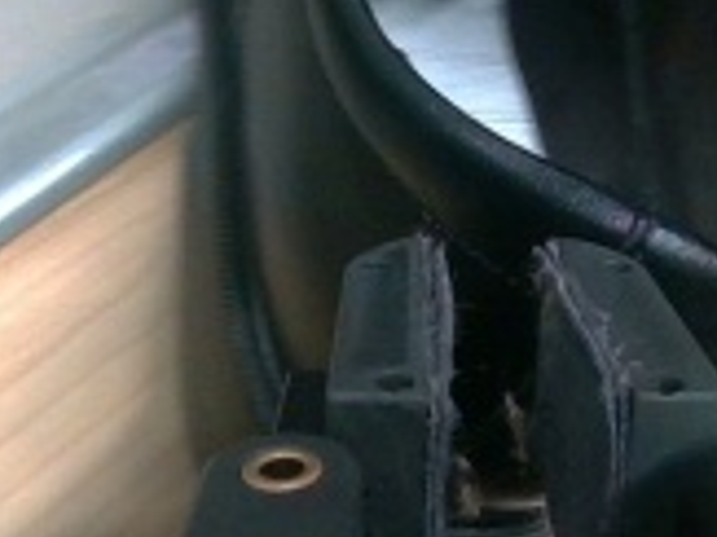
- If you stretched a string from the surface at column 54, row 279 straight to the surface at column 314, row 182, how long would it be? Tell me briefly.
- Best guess: 0.079 metres.
- How far from the camera would you say the surface at column 164, row 160 is? Tell me briefly.
- 0.223 metres.
- Depth estimate for the surface at column 314, row 182, please. Tell me briefly.
- Depth: 0.154 metres.
- What depth would a depth sensor at the camera report for the surface at column 569, row 332? Tell me briefly.
- That's 0.090 metres.
- Is the surface at column 54, row 279 less than 0.089 metres away from where the picture was taken? Write 1 for yes and 0 for no.
- 0
- In terms of depth, which comes first from the camera: the surface at column 90, row 283 or the surface at column 402, row 134? Tell me briefly.
- It looks like the surface at column 402, row 134 is nearer.
- Is the surface at column 204, row 94 in excess of 0.38 metres from the lens? Write 1 for yes and 0 for no.
- 0
